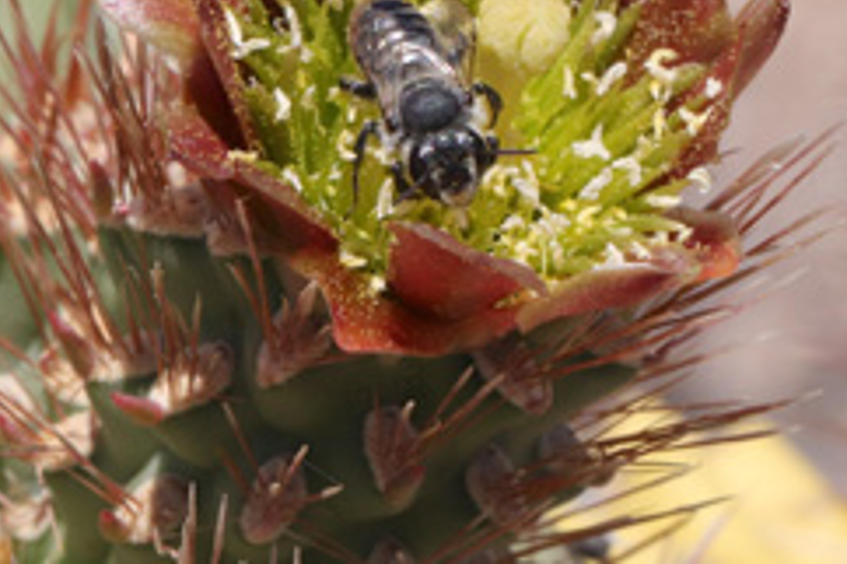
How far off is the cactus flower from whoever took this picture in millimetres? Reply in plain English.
Along the camera's viewing axis, the cactus flower is 184 mm out.
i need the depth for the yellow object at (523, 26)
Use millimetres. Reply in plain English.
The range from the camera to the yellow object at (523, 26) is 183 mm.
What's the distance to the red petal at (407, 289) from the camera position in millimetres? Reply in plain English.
The distance between the lens and the red petal at (407, 289) is 174 mm.
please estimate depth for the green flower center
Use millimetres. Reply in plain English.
From the look of it, the green flower center is 184 mm from the camera.
